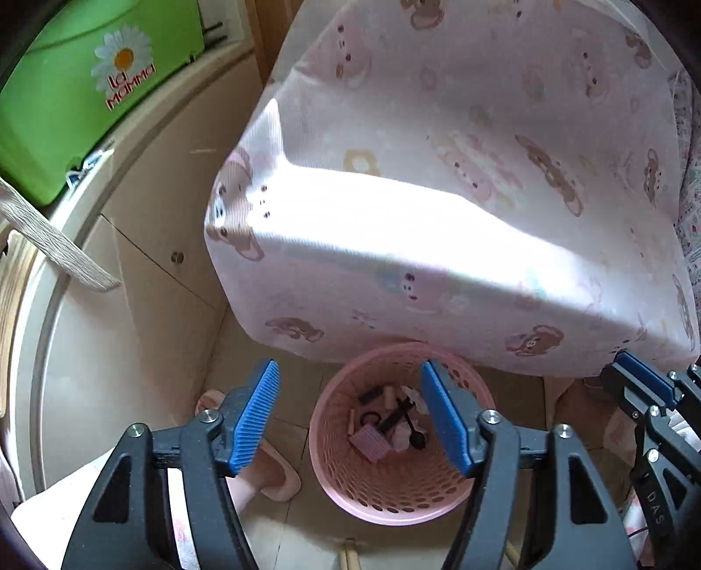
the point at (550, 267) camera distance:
138 mm.
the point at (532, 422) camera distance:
466 mm.
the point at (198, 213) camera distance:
389 mm.
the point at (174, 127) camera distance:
269 mm.
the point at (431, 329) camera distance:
225 mm.
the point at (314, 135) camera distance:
176 mm.
